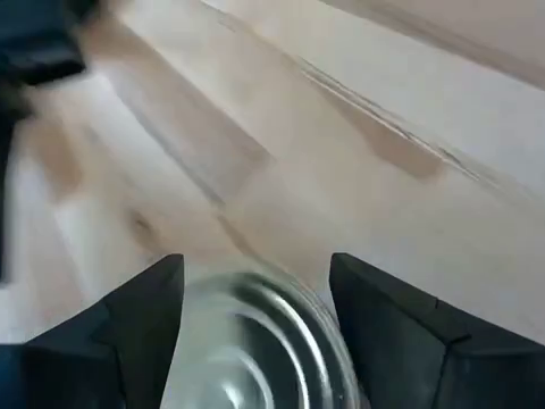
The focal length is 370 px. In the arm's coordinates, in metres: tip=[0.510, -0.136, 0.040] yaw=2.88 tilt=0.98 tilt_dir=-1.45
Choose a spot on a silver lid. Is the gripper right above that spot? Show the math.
Silver lid: pixel (254, 342)
Spot straight below the gripper: (315, 309)
Offset right in the picture ≈ -0.027 m
Offset up in the picture ≈ -0.010 m
Picture right, in the arm's axes = (cos(yaw), sin(yaw)) = (cos(2.88), sin(2.88)) = (-0.966, 0.259)
Picture up, in the arm's axes = (-sin(yaw), cos(yaw)) = (-0.259, -0.966)
Move = offset right × picture right + offset up × picture up = -0.027 × (-0.966, 0.259) + (-0.010) × (-0.259, -0.966) = (0.029, 0.003) m
Target = tip + move = (0.510, -0.136) + (0.029, 0.003) = (0.539, -0.133) m
Length of the move = √(0.029² + 0.003²) = 0.029 m
Lined up (within 0.02 m)? 0.029 ≥ 0.02, so no
